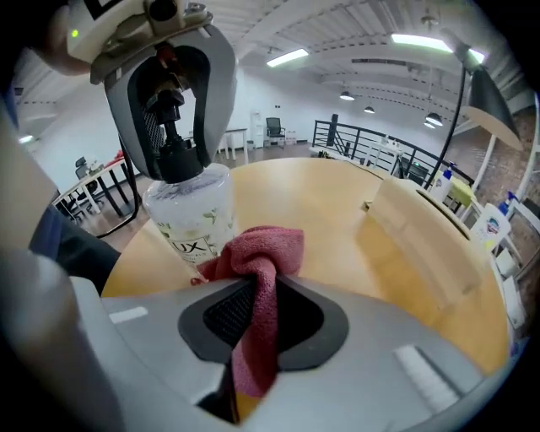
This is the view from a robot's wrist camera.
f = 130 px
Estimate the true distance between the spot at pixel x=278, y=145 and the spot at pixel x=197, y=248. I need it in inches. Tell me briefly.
They're about 170.2 in apart.
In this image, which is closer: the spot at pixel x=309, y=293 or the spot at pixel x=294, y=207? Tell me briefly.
The closer one is the spot at pixel x=309, y=293.
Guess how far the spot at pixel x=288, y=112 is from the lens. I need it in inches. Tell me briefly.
137.1 in.
